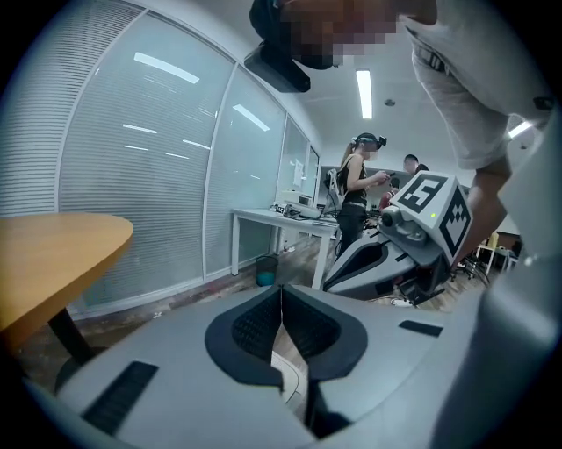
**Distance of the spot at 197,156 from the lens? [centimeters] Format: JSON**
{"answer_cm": 90.3}

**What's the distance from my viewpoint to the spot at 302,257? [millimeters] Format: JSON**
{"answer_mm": 2179}

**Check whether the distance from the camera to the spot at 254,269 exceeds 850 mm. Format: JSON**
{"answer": true}

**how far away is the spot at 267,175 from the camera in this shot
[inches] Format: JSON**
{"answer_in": 67.1}

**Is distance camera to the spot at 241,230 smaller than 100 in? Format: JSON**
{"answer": true}

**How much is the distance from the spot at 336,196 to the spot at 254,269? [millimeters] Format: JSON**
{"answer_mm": 1262}

